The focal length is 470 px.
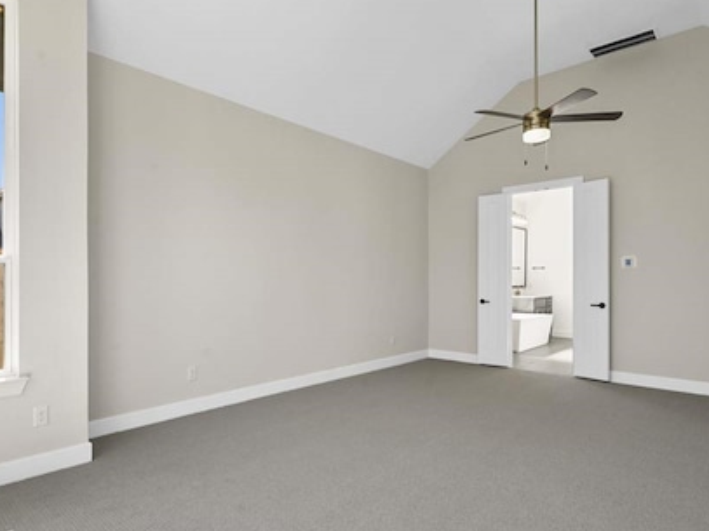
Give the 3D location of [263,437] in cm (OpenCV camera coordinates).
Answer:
(-71, 132, 348)

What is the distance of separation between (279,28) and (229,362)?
3.00m

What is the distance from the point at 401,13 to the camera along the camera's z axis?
4.44m

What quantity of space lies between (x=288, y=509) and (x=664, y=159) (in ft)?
18.0

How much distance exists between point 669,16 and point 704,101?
96 cm

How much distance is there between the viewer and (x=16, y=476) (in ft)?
8.36

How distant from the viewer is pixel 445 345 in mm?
7091

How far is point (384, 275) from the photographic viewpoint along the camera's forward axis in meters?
6.40

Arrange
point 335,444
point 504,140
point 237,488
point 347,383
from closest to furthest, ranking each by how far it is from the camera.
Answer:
point 237,488 < point 335,444 < point 347,383 < point 504,140

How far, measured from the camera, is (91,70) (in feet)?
11.3

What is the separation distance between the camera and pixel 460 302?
22.8 feet

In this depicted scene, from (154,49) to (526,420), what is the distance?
4.33 m

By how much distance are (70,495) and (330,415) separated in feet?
7.13

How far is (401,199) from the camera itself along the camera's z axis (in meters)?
6.76

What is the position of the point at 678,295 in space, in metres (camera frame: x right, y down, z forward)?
(3.47, 0.34, 5.46)

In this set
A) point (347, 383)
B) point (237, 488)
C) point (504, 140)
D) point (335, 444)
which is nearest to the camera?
point (237, 488)

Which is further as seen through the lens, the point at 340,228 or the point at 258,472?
the point at 340,228

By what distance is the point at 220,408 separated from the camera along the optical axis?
4.21m

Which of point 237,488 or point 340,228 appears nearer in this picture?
point 237,488

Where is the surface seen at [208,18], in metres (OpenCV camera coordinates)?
(-1.16, -1.91, 3.65)

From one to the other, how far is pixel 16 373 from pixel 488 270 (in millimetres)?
5599

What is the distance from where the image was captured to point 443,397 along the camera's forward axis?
483cm
